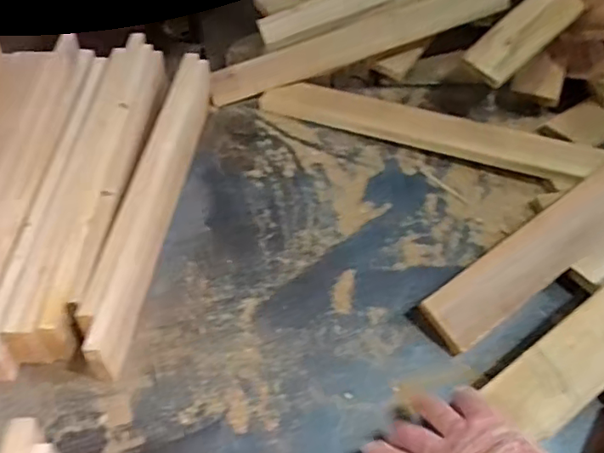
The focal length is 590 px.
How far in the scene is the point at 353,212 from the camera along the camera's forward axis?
2.656 ft

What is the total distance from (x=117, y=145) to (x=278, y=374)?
37.8 cm

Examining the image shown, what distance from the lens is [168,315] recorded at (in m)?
0.694

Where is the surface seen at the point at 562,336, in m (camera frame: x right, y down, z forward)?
(0.268, 0.113, 0.613)

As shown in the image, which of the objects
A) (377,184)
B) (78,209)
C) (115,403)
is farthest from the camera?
(377,184)

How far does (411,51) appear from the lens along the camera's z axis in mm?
1030

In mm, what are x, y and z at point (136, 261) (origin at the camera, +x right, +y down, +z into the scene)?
(-193, 41, 685)

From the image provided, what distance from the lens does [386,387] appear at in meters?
0.637

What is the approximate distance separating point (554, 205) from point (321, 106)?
15.05 inches

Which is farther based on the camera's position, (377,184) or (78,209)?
(377,184)

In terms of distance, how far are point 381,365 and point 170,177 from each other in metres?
0.367

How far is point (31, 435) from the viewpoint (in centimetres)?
50.7

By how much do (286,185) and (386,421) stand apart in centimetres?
36.0

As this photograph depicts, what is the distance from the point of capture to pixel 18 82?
2.806ft

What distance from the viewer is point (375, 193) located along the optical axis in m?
0.833

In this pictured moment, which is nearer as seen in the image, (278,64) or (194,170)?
(194,170)

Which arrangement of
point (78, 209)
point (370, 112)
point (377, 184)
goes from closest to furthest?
point (78, 209), point (377, 184), point (370, 112)

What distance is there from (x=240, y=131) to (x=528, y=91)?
18.03 inches

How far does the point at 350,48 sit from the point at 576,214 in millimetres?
451

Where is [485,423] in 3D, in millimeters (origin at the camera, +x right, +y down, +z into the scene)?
(159, 170, 515)

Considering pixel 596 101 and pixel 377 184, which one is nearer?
pixel 377 184

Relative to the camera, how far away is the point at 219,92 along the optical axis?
96.5 cm

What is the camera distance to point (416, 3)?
1008 millimetres
